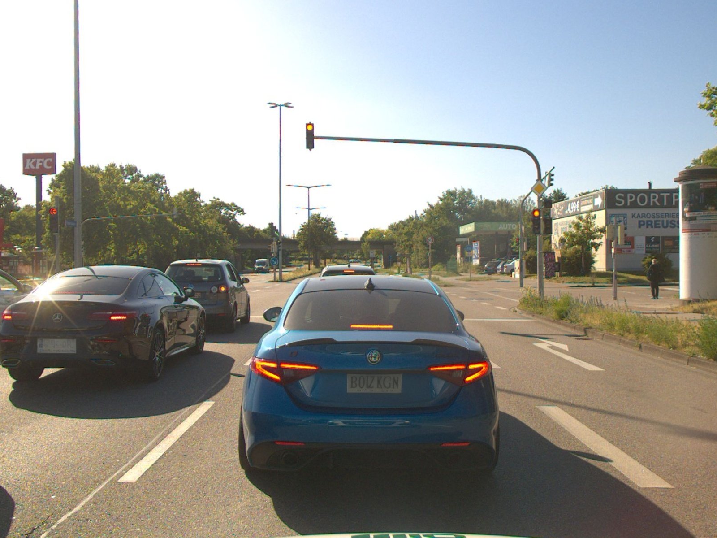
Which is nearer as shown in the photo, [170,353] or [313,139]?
[170,353]

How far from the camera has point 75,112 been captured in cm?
2560

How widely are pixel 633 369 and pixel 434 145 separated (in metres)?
14.8

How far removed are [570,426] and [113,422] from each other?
4494 mm

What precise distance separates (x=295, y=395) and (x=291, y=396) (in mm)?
28

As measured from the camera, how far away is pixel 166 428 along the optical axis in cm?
684

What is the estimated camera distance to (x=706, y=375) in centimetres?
1061

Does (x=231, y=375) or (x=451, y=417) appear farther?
(x=231, y=375)

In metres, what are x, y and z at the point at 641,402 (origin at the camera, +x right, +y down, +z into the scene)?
(3.30, 1.48, 8.38)

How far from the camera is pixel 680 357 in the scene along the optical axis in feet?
40.2

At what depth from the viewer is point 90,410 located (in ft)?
25.7

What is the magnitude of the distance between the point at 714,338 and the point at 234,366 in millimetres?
7436

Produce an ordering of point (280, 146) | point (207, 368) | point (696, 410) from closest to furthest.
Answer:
point (696, 410)
point (207, 368)
point (280, 146)

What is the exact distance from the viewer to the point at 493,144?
2470 cm

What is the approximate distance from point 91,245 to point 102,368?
66.0 meters

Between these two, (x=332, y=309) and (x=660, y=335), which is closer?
(x=332, y=309)

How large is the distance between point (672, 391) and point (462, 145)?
1643 cm

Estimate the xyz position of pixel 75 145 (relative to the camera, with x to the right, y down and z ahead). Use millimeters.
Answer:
(-9922, -4125, 25519)

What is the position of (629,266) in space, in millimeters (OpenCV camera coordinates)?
(20876, -208, 55299)

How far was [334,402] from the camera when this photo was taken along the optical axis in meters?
4.57

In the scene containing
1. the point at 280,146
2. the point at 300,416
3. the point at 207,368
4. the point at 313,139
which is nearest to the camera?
the point at 300,416

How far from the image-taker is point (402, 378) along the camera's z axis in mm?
4625

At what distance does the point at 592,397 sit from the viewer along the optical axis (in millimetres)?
8643
